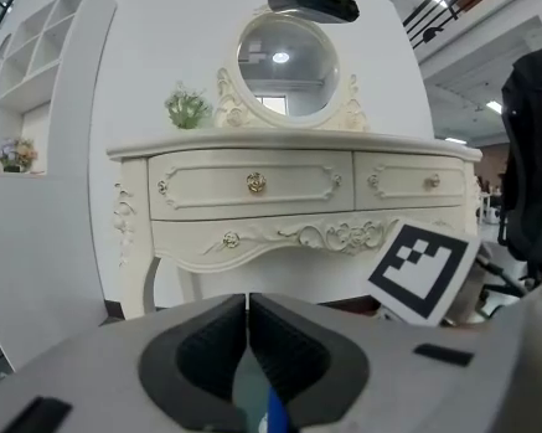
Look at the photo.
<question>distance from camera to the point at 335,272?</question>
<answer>Relative to the camera, the point at 335,272 sits at a depth of 35.0 inches.</answer>
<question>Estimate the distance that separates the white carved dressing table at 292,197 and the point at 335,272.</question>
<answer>The vector from the white carved dressing table at 292,197 to the point at 335,272 has a length of 27.0 inches.</answer>
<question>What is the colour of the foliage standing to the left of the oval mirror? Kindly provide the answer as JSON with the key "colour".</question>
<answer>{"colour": "green"}</answer>
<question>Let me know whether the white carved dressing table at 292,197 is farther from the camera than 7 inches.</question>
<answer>Yes.</answer>
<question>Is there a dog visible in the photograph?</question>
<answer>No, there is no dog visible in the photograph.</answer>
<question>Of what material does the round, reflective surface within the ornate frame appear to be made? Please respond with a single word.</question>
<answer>Glass</answer>
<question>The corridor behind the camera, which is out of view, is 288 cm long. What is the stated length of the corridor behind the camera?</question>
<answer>The stated length of the corridor behind the camera is 288 cm.</answer>
